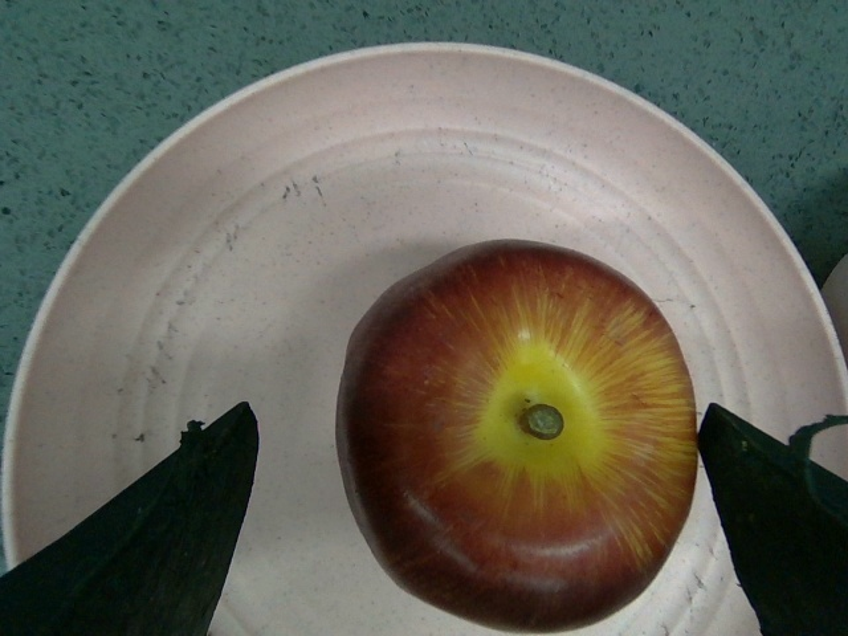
fingertip-to-plate located at (216, 285) lateral offset (cm; use signs: + is left) ... 7.2
measured fingertip distance to the apple located at (517, 436) (cm) ... 1.1
the plate located at (216, 285) along-axis offset from the fingertips (cm) ... 6.5
